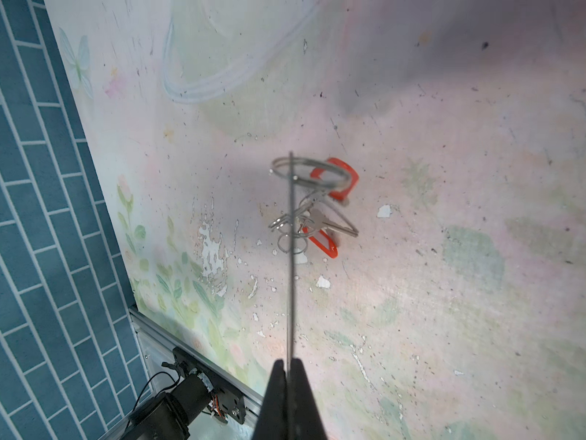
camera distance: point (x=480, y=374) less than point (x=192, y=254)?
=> yes
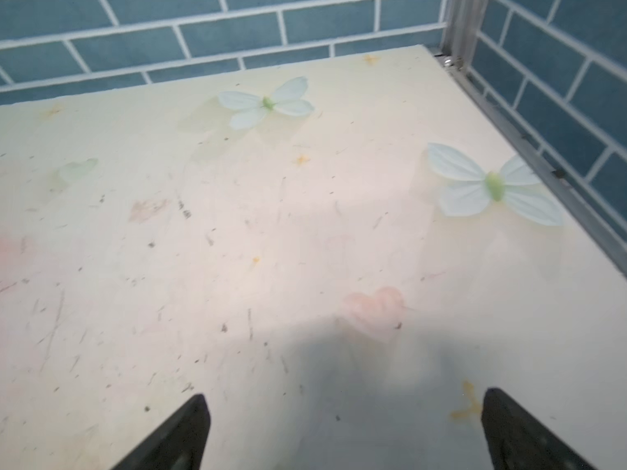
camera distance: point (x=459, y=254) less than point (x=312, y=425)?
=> no
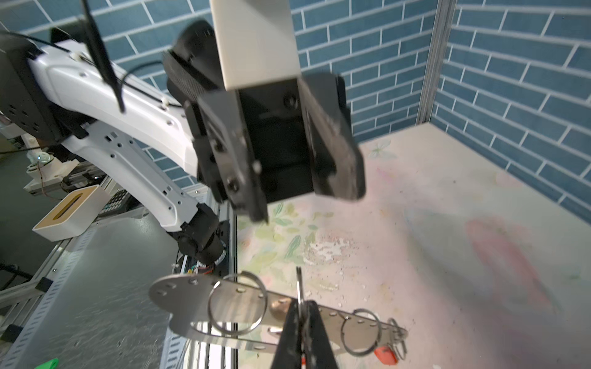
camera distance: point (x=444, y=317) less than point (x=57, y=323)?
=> yes
